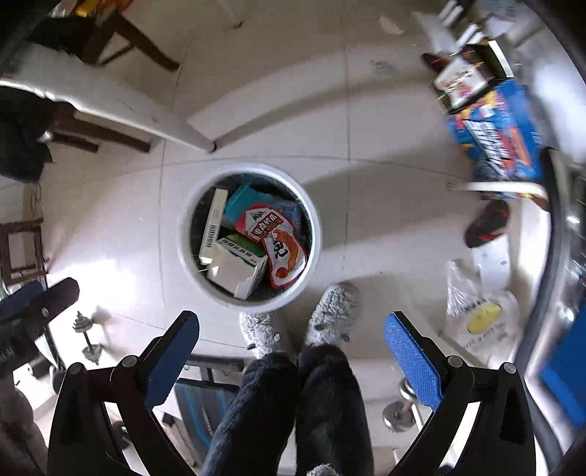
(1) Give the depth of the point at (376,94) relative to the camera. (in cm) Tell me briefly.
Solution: Approximately 53.0 centimeters.
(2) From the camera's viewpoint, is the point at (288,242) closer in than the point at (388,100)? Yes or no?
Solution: yes
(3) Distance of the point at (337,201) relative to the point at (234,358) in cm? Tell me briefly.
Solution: That's roughly 61.5 centimeters.
